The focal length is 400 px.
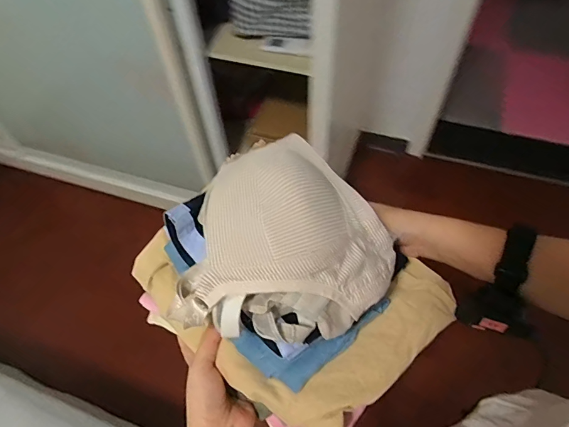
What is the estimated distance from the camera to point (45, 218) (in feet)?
5.890

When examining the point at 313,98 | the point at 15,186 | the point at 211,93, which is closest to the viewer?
the point at 313,98

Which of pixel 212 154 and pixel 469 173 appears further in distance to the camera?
pixel 469 173

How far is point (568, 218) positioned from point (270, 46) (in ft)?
5.275

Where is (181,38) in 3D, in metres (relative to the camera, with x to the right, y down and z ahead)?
(-0.251, -0.427, 0.989)

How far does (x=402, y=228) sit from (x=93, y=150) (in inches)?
59.53

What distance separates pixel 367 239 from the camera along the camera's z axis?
0.357 m

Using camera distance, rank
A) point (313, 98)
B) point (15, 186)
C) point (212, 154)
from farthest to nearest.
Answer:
point (15, 186) → point (212, 154) → point (313, 98)

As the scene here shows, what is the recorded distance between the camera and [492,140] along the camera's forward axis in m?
2.010

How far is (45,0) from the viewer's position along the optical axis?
118.3cm

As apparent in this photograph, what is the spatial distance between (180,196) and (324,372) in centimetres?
131.4

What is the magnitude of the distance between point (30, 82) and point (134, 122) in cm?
38.0

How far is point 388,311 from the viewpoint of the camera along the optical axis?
411 millimetres

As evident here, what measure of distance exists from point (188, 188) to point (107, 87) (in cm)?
44.9

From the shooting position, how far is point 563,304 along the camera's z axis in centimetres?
39.2

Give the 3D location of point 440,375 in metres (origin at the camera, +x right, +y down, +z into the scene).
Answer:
(0.296, 0.307, 0.767)

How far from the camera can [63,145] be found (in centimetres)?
164.1

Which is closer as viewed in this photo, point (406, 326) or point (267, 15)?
point (406, 326)

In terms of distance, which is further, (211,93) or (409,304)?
(211,93)

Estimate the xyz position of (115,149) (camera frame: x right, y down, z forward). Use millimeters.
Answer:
(-667, -254, 1595)

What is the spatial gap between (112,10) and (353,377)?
122.5 cm

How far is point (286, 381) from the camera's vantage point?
36.4 centimetres

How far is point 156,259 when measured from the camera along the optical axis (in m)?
0.465
